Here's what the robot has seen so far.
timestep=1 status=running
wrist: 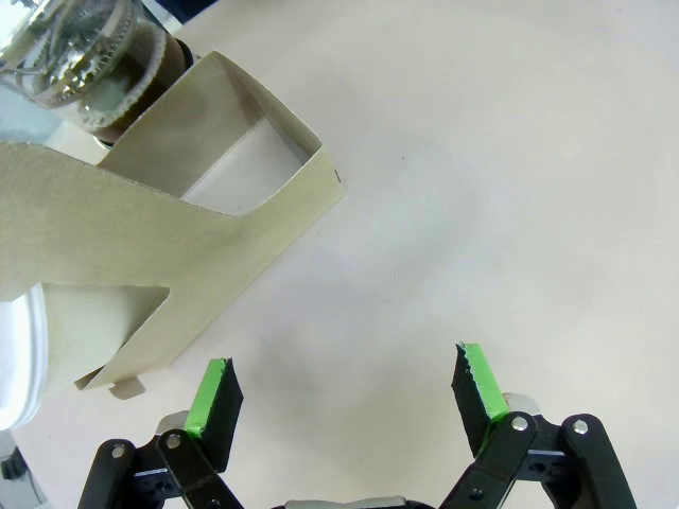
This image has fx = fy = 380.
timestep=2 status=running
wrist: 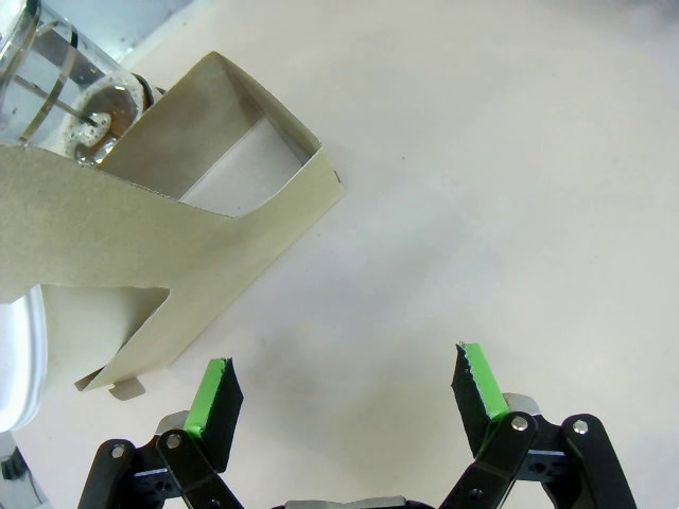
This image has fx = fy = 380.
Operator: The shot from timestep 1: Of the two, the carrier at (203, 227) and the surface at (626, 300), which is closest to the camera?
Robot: the carrier at (203, 227)
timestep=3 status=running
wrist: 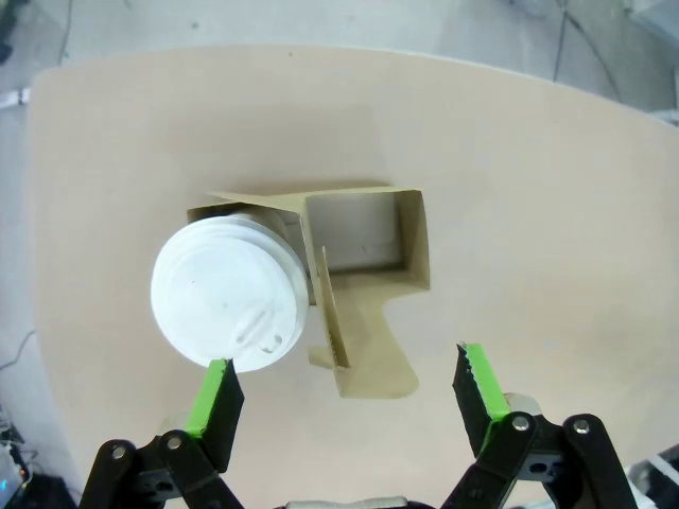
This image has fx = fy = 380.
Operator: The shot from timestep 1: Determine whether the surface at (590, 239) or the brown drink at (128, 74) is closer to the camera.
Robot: the brown drink at (128, 74)
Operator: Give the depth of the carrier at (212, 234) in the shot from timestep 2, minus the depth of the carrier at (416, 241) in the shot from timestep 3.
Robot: -18.6 cm
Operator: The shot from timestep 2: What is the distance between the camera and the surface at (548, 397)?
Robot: about 21.8 cm
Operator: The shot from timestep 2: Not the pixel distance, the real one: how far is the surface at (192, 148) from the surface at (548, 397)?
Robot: about 28.2 cm
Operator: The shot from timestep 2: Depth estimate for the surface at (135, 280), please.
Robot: about 13.8 cm
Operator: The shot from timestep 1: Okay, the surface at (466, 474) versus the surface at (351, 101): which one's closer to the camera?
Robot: the surface at (466, 474)
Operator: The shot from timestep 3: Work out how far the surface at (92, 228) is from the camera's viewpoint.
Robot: about 34.9 cm
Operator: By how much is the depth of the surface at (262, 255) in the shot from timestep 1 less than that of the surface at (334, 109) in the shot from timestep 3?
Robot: 13.1 cm
